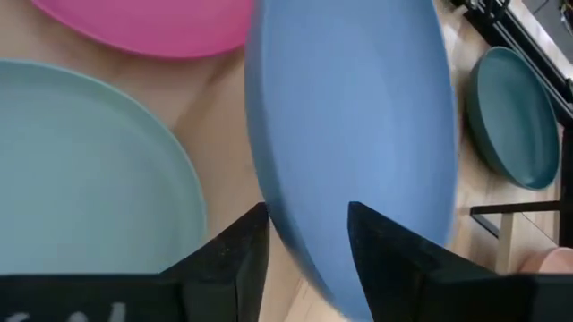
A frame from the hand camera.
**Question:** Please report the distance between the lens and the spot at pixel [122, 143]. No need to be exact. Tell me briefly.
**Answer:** It's 182 mm away.

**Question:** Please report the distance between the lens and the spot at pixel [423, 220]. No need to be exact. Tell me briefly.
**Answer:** It's 174 mm away.

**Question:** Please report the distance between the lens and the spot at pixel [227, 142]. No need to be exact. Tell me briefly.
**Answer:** It's 215 mm away.

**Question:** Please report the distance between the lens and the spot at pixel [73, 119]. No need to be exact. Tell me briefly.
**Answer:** It's 171 mm away.

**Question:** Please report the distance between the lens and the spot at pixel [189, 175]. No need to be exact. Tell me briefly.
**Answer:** It's 182 mm away.

